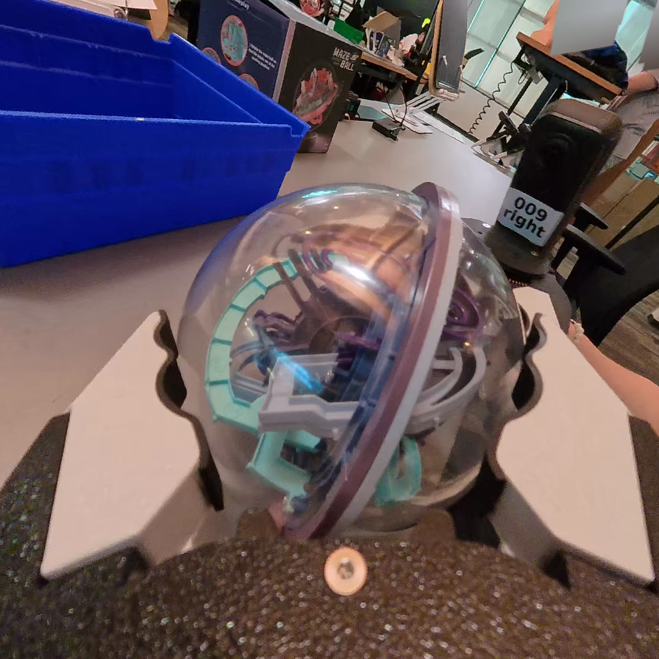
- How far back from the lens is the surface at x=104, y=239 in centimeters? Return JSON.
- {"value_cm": 28.1}
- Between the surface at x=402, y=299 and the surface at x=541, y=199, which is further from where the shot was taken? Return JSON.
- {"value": "surface at x=541, y=199"}
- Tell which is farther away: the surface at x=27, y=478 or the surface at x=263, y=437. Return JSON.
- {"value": "surface at x=263, y=437"}
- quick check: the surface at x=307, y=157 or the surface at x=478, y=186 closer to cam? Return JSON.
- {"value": "surface at x=307, y=157"}
